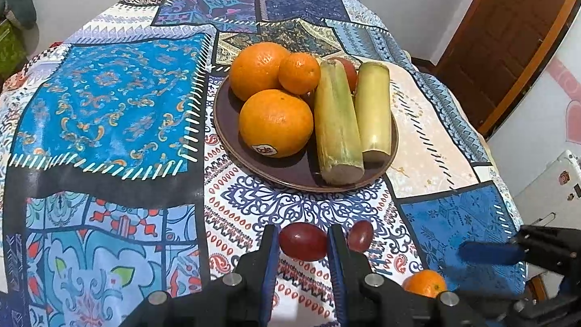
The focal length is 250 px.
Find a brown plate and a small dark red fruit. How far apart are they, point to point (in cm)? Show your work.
Brown plate: at (298, 172), depth ≈ 21.2 cm
Small dark red fruit: at (302, 241), depth ≈ 12.3 cm
Gap in the image plane ≈ 3.4 cm
Depth gap = 21.2 - 12.3 = 8.9 cm
Distance = sqrt(gap in the image plane^2 + depth gap^2) = sqrt(3.4^2 + 8.9^2) = 9.5 cm
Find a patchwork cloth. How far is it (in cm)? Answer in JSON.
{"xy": [113, 195], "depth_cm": 15.3}
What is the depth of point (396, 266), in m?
0.177
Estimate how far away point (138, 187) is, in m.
0.168
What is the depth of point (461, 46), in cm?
161.3
